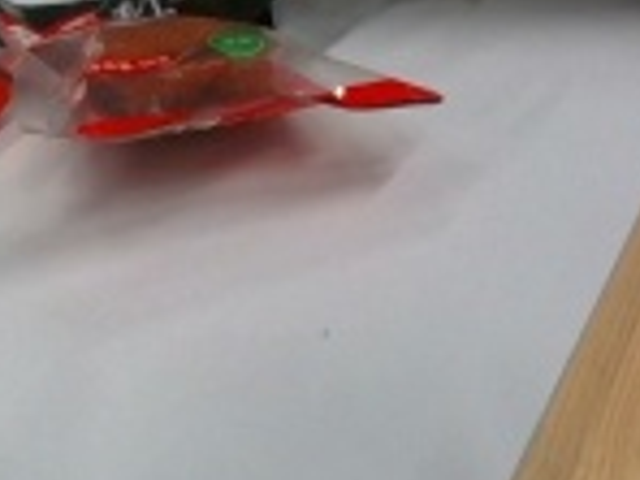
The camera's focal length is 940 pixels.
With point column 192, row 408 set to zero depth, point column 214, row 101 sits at 35 millimeters.
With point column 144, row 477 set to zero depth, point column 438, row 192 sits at 84 millimeters.
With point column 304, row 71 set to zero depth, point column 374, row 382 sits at -38 millimeters.
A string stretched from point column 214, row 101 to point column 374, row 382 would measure 83 millimeters.
